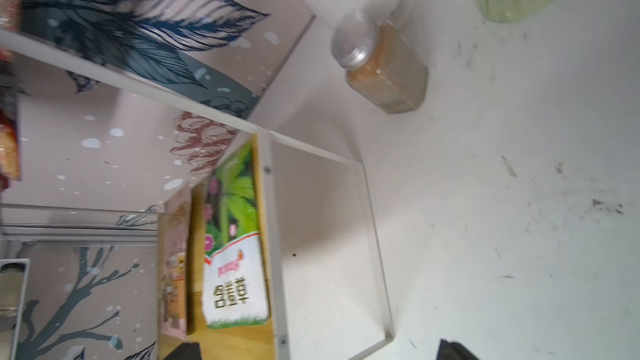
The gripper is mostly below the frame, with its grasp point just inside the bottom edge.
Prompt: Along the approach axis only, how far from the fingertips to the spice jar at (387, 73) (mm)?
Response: 199

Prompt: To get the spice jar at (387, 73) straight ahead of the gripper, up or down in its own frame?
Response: up

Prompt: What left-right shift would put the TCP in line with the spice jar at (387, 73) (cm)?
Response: right by 6.2

